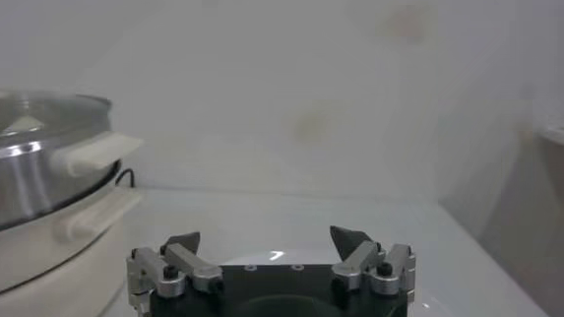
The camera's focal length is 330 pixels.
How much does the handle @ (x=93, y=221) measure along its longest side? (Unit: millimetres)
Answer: 92mm.
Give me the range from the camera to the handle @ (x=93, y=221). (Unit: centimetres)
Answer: 29.5cm.
